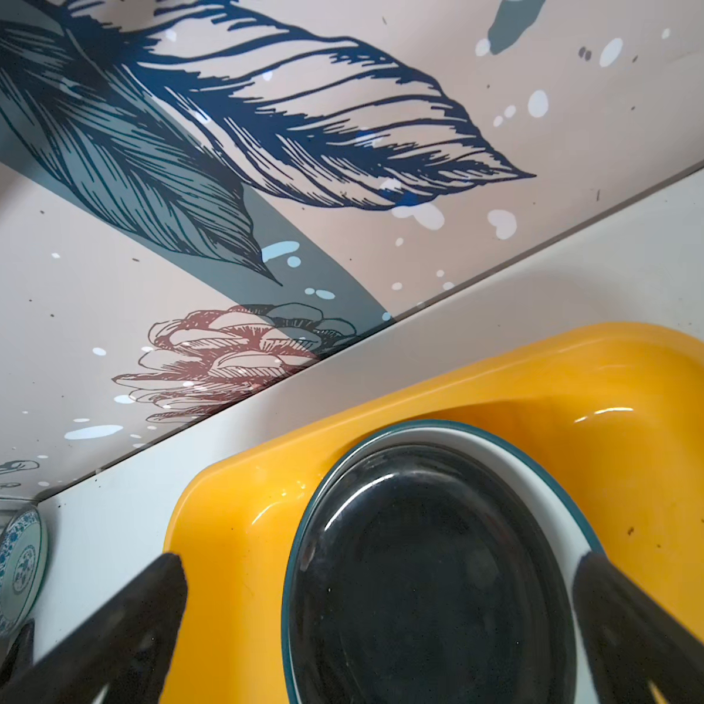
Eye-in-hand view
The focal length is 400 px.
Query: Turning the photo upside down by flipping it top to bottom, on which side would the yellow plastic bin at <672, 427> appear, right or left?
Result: Right.
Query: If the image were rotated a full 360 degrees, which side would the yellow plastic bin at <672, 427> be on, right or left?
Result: Right.
